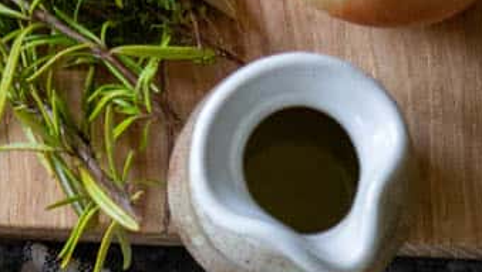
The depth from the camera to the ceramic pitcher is 56.0 centimetres.
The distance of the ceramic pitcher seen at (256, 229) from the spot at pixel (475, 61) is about 9.9 centimetres.
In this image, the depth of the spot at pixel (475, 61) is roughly 61.3 centimetres.
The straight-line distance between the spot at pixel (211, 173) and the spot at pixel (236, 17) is 6.6 centimetres.
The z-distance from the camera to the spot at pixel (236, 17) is 61.5 centimetres.
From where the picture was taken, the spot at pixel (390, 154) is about 56.9 centimetres away.
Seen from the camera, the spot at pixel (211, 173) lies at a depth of 57.2 centimetres.
